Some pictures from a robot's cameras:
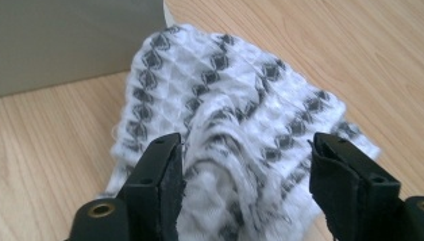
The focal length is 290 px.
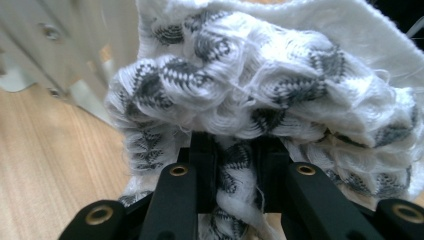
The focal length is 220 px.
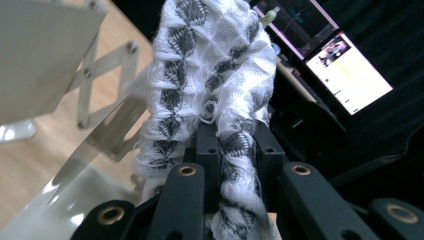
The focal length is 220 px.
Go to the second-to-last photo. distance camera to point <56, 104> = 18.3 centimetres.
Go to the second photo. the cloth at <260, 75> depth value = 6.1 centimetres.
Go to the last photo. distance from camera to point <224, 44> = 9.7 centimetres.
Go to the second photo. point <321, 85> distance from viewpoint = 6.1 centimetres.
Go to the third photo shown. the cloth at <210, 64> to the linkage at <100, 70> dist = 15.9 centimetres.
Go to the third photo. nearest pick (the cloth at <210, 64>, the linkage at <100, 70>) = The cloth.
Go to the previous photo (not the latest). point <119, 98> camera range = 7.1 centimetres.
